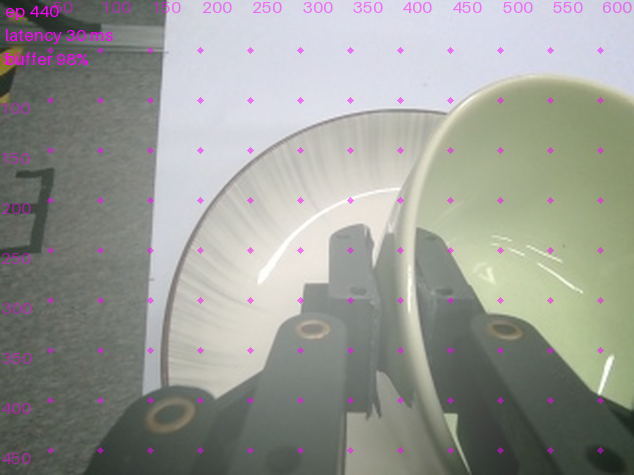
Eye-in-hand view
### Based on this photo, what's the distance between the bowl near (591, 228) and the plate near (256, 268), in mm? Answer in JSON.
{"result_mm": 113}

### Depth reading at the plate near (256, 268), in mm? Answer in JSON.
{"result_mm": 159}

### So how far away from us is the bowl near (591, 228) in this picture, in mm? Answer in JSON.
{"result_mm": 130}

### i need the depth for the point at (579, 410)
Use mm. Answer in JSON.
{"result_mm": 50}

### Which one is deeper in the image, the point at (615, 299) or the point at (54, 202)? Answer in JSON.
{"result": "point at (54, 202)"}

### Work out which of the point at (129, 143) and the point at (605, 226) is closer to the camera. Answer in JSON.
{"result": "point at (605, 226)"}

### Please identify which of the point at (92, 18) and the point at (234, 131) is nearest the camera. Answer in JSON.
{"result": "point at (234, 131)"}

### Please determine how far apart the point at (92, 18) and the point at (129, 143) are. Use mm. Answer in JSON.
{"result_mm": 392}

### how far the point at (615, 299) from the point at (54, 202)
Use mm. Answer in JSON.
{"result_mm": 1036}

